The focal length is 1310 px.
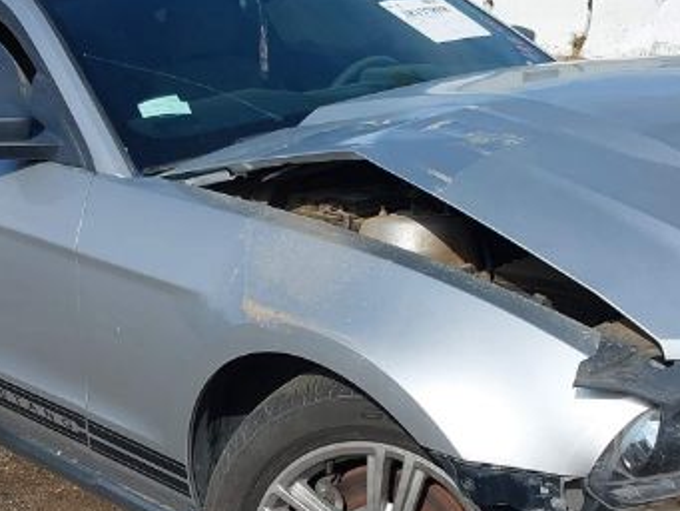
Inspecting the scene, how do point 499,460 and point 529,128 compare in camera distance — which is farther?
point 529,128

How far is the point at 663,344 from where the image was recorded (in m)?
2.30

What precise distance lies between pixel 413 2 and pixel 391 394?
2.08 m

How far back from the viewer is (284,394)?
109 inches

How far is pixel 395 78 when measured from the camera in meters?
3.79

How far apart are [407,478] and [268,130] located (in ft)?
3.82

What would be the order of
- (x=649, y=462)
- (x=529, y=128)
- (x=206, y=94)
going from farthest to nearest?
(x=206, y=94) → (x=529, y=128) → (x=649, y=462)

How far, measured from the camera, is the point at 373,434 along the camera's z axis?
2.59 meters

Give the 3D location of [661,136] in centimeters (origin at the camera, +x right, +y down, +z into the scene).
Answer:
(71, -26, 288)

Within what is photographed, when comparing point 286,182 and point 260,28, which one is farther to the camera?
point 260,28

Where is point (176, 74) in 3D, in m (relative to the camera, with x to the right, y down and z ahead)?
(-0.44, -0.48, 3.51)

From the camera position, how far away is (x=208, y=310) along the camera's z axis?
2.86m

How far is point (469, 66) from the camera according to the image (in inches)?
157

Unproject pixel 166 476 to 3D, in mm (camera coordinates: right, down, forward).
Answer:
(-411, 522, 3094)

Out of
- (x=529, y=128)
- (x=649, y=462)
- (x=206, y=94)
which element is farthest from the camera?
(x=206, y=94)

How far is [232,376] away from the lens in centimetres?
289

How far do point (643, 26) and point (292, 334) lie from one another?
8306 mm

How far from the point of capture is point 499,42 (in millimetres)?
4272

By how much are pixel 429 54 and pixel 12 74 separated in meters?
1.24

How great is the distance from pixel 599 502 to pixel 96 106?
168cm

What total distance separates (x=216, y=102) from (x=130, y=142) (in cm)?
31

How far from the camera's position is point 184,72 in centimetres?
352
